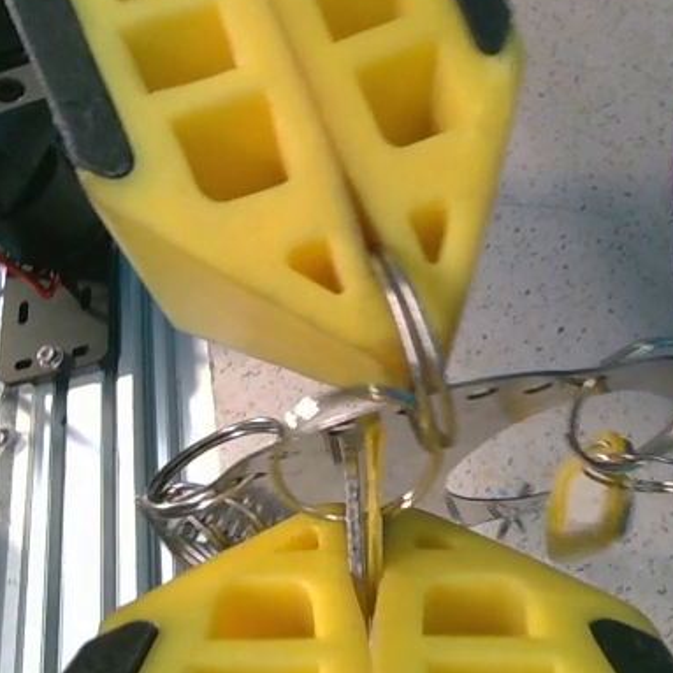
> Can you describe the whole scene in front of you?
Two yellow grippers with square holes and black edge pieces face each other, with linked metal rings between them. Behind them is a pale speckled surface with more rings and a small yellow-framed tag. Metal rails and some dark machinery run along the left side.
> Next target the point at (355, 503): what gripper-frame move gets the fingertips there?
left by 0.2 centimetres, up by 1.5 centimetres, back by 0.8 centimetres
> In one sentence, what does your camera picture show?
Two yellow robot grippers are holding linked metal rings and thin flat pieces above a pale speckled surface.
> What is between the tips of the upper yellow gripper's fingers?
a metal ring
